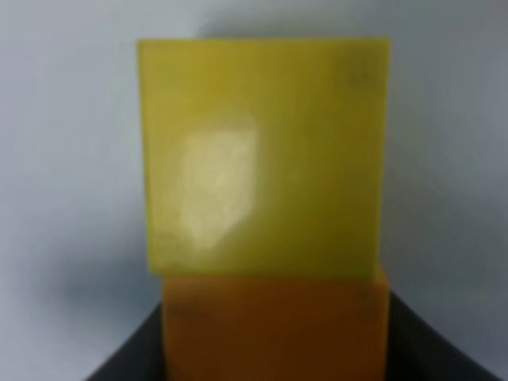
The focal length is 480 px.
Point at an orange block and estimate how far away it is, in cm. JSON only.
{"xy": [274, 325], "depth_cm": 10.0}
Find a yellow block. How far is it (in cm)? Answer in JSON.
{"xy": [262, 155], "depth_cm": 9.1}
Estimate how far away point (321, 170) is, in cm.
9.1
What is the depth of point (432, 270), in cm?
12.6
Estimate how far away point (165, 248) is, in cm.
9.6
